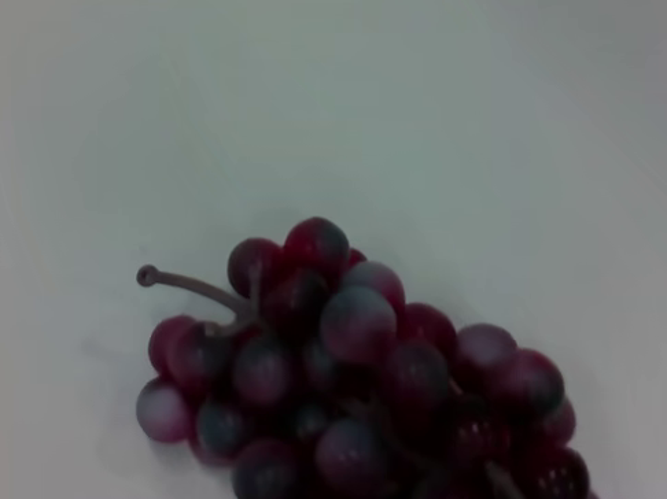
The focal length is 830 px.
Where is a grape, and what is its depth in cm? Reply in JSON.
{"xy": [357, 387], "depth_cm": 20.3}
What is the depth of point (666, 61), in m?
0.288
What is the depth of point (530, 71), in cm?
28.9
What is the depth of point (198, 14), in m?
0.310
